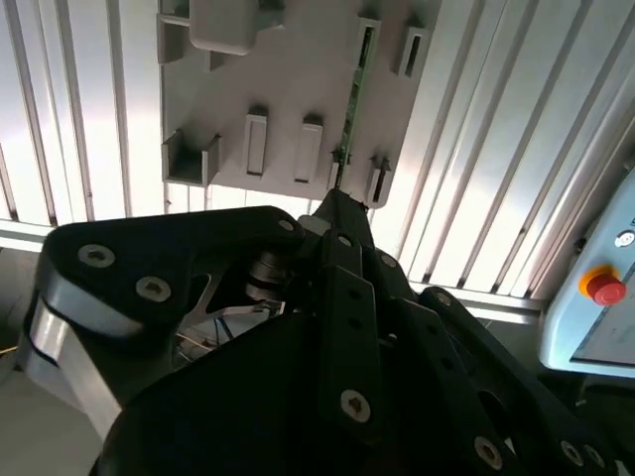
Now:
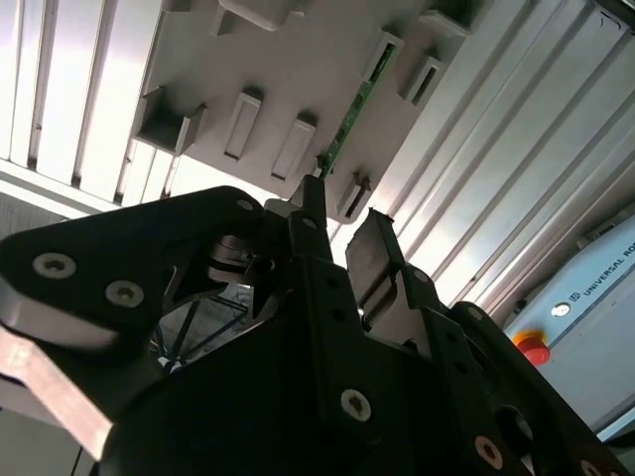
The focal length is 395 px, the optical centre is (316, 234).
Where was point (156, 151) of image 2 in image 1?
[189, 188]
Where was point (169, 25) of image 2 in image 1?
[169, 75]
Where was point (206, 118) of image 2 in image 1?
[223, 146]
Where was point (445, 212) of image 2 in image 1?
[475, 167]
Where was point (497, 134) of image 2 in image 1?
[504, 79]
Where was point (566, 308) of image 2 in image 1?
[630, 236]
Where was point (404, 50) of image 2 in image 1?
[384, 28]
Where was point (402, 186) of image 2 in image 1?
[423, 155]
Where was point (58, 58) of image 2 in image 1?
[89, 131]
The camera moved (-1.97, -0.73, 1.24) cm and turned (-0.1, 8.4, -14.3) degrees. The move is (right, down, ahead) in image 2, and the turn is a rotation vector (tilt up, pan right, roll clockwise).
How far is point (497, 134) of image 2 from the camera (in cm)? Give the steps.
Same point in image 1: (504, 79)
Lens distortion: small
Corrected for the turn = (504, 79) rotated by (0.1, -8.4, 14.3) degrees = (468, 129)
Shift in x = 468 − 497 = -29 px
Pixels from centre = 468 − 316 = 152 px
Depth = (focal length × move right − pixels from centre × move ahead) / shift = (395 × (-1.97) − 152 × 1.24) / (-29) = (-778.15 − 188.48) / (-29) = -966.63 / (-29) = 33.3 cm
